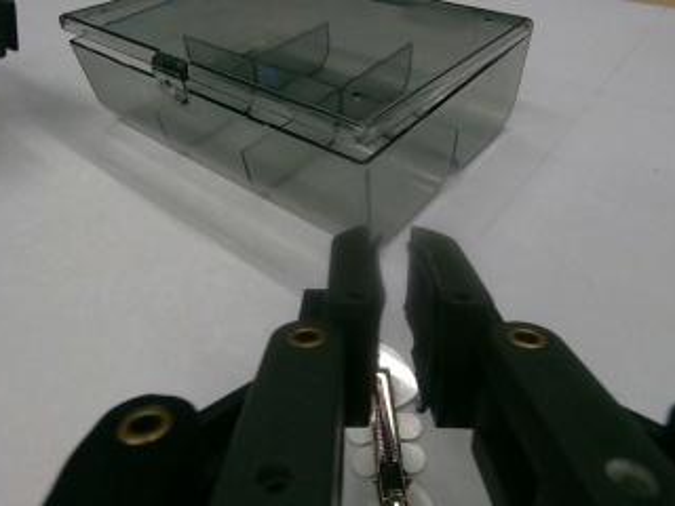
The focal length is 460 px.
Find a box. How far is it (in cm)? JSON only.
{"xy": [306, 138], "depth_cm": 14.9}
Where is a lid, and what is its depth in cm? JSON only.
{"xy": [334, 68], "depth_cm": 27.6}
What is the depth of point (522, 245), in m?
0.17
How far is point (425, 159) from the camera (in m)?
0.17
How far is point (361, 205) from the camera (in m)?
0.15
